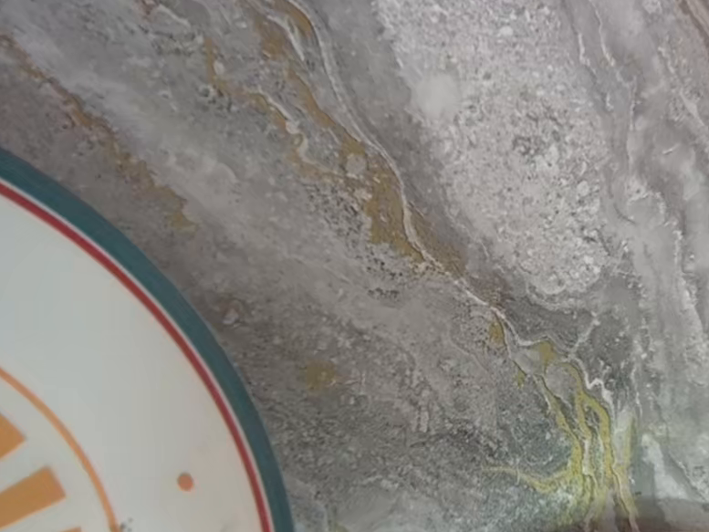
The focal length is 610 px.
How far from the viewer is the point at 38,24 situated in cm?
16.8

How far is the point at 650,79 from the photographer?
0.17 metres

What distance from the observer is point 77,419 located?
150 mm

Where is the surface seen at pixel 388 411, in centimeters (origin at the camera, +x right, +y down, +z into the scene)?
(0.9, 3.5, 16.1)

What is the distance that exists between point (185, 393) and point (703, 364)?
0.457 ft

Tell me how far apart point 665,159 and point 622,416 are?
0.07 metres

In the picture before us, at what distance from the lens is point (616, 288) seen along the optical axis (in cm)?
16.7

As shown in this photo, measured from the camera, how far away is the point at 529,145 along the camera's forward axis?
0.559 ft

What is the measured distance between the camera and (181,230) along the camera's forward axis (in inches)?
6.47

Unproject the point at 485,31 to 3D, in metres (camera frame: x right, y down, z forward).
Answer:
(0.037, -0.060, 0.173)

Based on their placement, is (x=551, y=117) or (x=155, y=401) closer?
(x=155, y=401)

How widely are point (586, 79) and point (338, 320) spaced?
9.5 centimetres

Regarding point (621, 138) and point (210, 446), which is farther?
point (621, 138)

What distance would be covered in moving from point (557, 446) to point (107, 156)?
12.9 cm

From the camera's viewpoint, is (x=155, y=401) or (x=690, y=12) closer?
(x=155, y=401)

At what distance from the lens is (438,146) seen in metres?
0.17

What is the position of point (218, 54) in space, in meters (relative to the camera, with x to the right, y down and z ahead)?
(-0.029, -0.046, 0.169)

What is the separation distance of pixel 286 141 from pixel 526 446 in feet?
0.32

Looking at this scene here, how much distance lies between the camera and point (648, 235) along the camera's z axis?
16.9 centimetres

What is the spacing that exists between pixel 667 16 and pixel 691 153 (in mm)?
39

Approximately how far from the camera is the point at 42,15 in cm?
16.9
